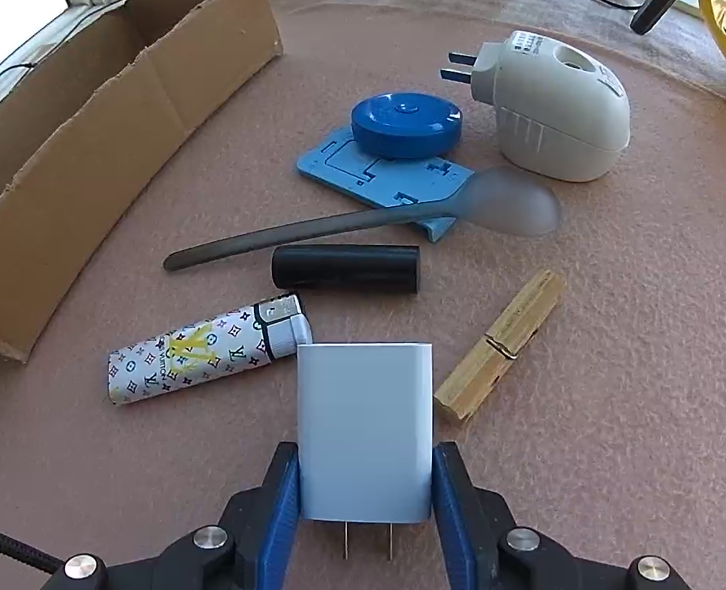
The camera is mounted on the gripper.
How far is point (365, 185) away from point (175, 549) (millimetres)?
150
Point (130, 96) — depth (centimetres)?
17.6
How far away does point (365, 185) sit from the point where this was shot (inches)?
7.1
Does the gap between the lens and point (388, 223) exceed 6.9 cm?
yes
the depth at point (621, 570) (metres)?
0.063
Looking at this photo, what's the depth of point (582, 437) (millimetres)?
121
